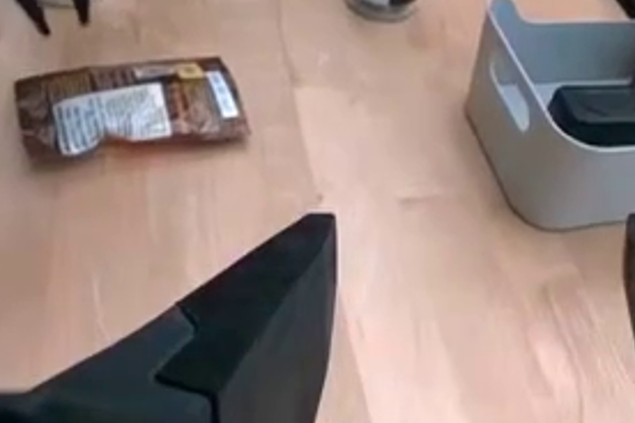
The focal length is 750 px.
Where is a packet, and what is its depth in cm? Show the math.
Location: (166, 100)
Endpoints: (20, 120), (237, 94)
Apparent size = √((237 − 20)² + (120 − 94)²) = 219 px
Real size ≈ 12.1 cm
Depth = focal length × real size / apparent size = 750 × 12.1 / 219 = 41.4 cm
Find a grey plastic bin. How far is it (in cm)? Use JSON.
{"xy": [576, 185], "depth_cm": 42.1}
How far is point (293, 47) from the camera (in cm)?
52.1
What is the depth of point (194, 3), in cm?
53.1
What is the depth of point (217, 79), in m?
0.465
